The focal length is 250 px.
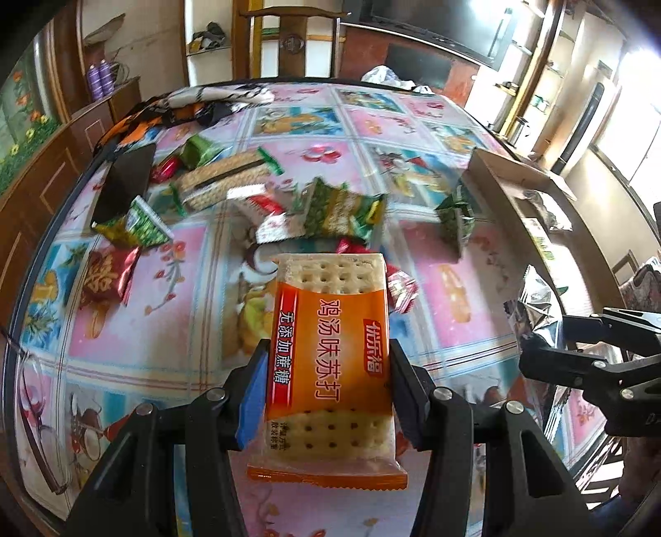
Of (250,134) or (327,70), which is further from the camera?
(327,70)

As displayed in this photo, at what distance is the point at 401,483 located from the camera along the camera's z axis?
0.228 ft

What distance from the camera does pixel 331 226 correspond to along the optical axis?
0.625ft

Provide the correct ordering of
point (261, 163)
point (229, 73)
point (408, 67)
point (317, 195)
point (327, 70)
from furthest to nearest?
point (408, 67) → point (229, 73) → point (327, 70) → point (261, 163) → point (317, 195)

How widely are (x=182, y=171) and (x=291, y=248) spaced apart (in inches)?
7.04

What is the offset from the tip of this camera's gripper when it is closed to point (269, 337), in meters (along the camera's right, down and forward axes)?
(-0.039, 0.003, 0.028)

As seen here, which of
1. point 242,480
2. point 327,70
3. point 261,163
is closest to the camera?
point 242,480

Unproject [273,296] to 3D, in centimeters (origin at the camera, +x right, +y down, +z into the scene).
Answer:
(-3.9, 1.3, 17.5)

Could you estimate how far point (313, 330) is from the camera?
0.365 feet

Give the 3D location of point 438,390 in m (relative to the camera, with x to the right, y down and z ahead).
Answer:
(0.038, 0.039, 0.076)

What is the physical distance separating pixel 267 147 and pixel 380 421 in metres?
0.306

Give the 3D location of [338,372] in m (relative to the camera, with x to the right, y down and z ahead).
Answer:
(0.004, 0.040, 0.102)

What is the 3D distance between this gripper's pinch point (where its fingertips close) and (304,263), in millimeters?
44

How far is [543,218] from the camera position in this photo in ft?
0.880

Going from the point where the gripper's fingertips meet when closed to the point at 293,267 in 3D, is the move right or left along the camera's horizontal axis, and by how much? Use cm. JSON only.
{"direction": "left", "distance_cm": 1.8}

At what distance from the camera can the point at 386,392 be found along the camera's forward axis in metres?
0.098

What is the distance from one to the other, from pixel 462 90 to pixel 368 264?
2170 millimetres

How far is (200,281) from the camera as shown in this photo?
0.173m

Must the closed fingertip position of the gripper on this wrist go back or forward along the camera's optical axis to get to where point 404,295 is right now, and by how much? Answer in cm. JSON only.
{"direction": "forward", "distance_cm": 4.1}

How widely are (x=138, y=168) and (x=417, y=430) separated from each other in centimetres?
36.8

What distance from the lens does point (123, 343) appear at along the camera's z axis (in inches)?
5.41

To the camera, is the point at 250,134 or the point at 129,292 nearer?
the point at 129,292

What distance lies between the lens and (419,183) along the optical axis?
0.893 feet

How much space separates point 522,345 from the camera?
103mm

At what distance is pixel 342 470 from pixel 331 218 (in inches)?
6.45

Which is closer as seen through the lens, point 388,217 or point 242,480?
point 242,480

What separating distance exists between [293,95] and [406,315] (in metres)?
0.468
